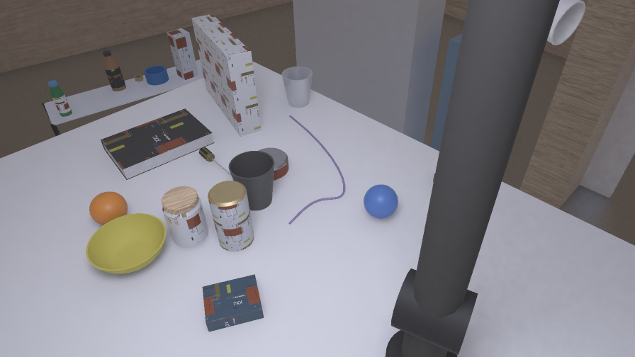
If I'm looking through this camera, how far away is the ball at (380,201)?
(A) 4.138 metres (B) 2.411 metres (C) 0.818 metres (D) 1.405 metres
-> (C)
So how far is the cup at (252,169) from the jar at (185,216)?
(A) 0.096 metres (B) 0.190 metres
-> (B)
Estimate how far the spot at (240,281) lies from the ball at (380,201) in the physical scene.
(A) 0.632 metres (B) 0.292 metres
-> (B)
Along the viewing direction, how far away is the cup at (252,169)?
(A) 0.904 metres (B) 1.386 metres
-> (A)
What depth does the camera see the spot at (246,161) at?
(A) 0.467 metres (B) 0.245 metres (C) 0.890 metres
-> (C)
What distance separates the jar at (185,216) from the camera?
(A) 7.231 metres (B) 0.763 metres (C) 1.615 metres (D) 3.418 metres
-> (B)
Quick one: depth of the spot at (240,281)?
(A) 0.228 metres (B) 0.722 metres (C) 0.405 metres
-> (B)
I'd like the distance from the camera to the spot at (97,234).
(A) 1.559 metres (B) 0.795 metres
-> (B)
